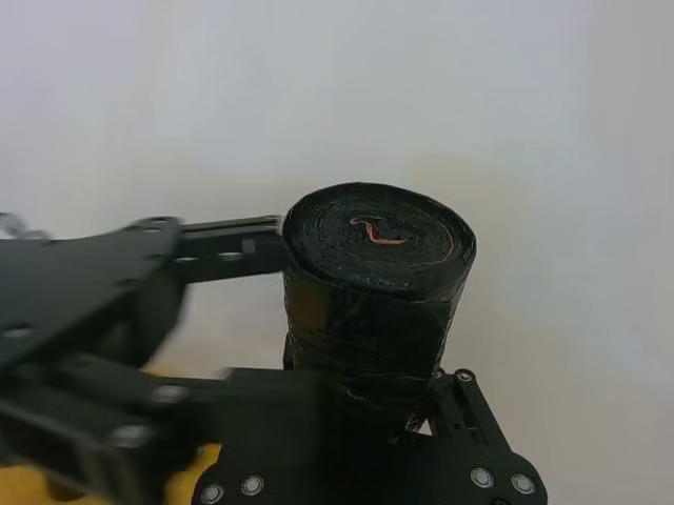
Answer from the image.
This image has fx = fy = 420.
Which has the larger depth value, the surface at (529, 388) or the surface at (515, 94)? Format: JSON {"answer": "surface at (529, 388)"}
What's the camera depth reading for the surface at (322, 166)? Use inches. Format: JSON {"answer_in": 9.0}
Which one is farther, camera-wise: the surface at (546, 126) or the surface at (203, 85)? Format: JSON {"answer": "surface at (203, 85)"}
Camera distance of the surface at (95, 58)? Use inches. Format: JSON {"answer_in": 12.0}
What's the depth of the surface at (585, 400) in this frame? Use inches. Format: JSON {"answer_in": 7.5}
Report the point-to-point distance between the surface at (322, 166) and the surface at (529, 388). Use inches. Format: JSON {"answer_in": 6.2}
